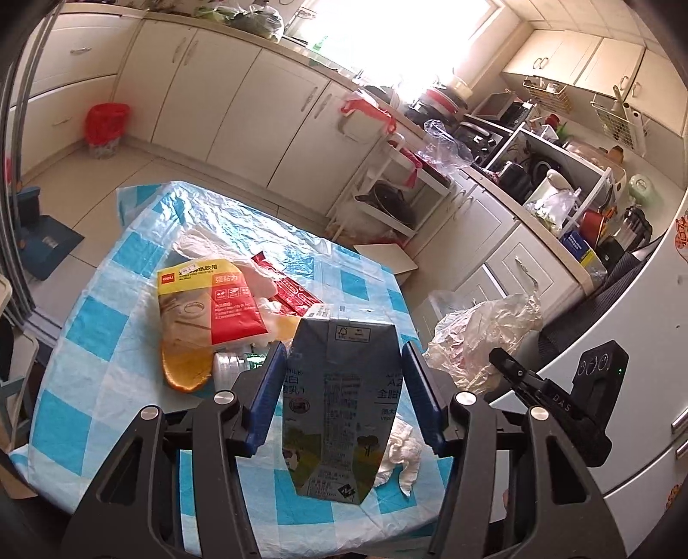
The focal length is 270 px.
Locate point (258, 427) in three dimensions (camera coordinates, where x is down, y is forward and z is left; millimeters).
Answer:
(46, 70, 26)

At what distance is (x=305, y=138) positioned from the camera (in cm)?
116.1

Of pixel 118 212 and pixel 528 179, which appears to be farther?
pixel 528 179

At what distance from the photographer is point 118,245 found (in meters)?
0.235

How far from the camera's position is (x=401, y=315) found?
493 mm

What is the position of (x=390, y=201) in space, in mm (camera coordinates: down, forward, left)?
(-392, 1275, -243)

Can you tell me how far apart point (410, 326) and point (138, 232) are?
47.4 centimetres

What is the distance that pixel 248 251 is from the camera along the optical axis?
0.379m

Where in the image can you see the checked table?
(108, 336)

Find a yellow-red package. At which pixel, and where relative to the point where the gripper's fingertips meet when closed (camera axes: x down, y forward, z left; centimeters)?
[202,301], offset (-1.4, 9.8, 13.3)

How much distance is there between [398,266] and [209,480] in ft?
3.566

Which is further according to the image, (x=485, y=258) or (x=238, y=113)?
(x=238, y=113)

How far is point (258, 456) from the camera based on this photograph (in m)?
0.191

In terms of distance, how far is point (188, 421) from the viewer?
0.065 metres

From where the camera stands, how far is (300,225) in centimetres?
138.8

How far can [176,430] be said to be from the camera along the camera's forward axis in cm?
6.0

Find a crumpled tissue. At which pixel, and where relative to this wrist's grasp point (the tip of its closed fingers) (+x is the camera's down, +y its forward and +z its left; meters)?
[400,452], offset (0.162, 0.120, -0.067)

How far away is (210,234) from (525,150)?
1.648 m

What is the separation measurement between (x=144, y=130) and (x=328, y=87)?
993mm

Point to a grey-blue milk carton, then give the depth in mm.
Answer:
(340, 400), 110 mm

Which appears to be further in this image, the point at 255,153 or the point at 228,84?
the point at 255,153
